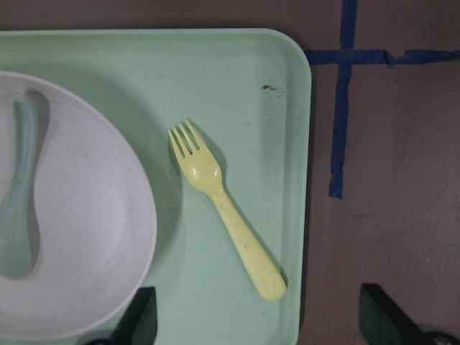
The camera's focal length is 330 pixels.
Figure out whether the plate @ (91, 218) lies left or right of the hand. Format: JSON
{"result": "left"}
the move, not forward, that aims the claw at the tray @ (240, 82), in cm? Format: JSON Positive means right and up.
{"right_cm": -0.6, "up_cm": 11.4}
Is the spoon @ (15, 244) sitting left or right of the fingertips? Format: JSON
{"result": "left"}
Approach-axis distance from fingertips to the plate @ (91, 218), please. Use cm. Format: JSON
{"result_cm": 9.3}
